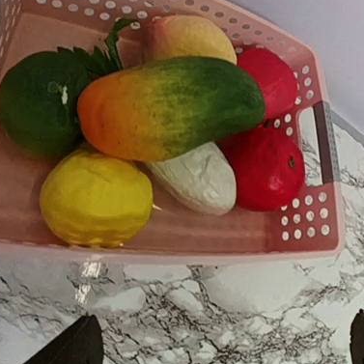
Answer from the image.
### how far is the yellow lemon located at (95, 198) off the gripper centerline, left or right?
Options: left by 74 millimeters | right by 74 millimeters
left by 74 millimeters

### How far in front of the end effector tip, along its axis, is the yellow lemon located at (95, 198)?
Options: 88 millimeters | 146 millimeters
88 millimeters

